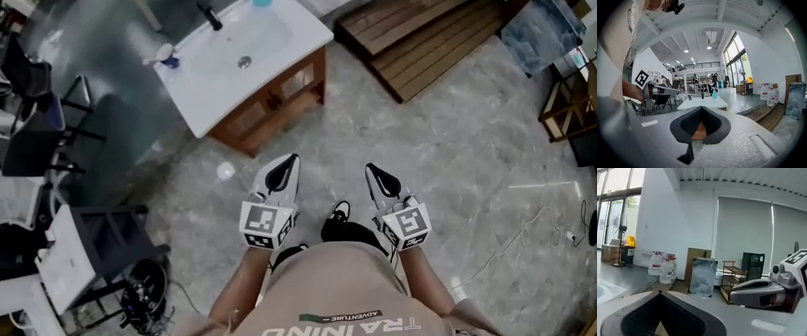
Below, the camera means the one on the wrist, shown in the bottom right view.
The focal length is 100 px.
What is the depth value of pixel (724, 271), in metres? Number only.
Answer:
2.860
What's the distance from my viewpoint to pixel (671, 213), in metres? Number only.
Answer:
2.737
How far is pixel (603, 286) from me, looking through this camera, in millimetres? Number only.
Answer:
399
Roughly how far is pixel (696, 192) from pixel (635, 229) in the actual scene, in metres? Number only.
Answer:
2.336
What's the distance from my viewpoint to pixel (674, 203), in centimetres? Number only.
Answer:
272.0
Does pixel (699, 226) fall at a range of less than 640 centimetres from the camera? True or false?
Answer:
True
